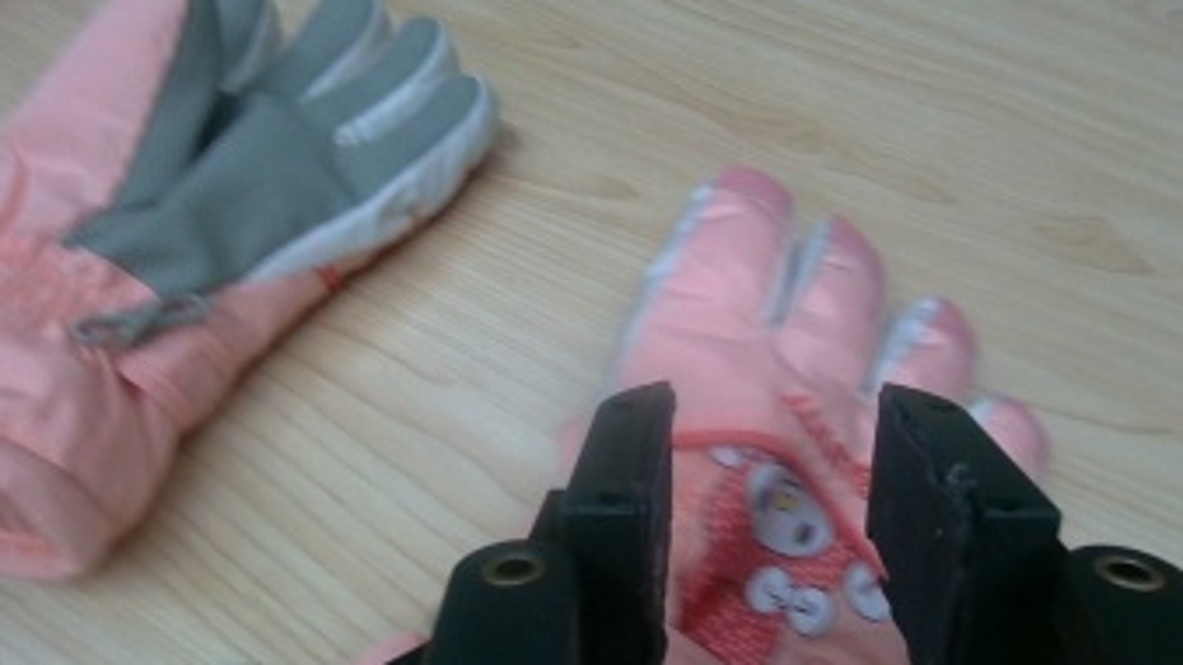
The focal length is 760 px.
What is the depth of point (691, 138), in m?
0.279
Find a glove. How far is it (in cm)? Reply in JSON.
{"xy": [218, 162], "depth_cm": 20.7}
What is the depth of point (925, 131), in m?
0.287
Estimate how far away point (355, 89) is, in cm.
24.7
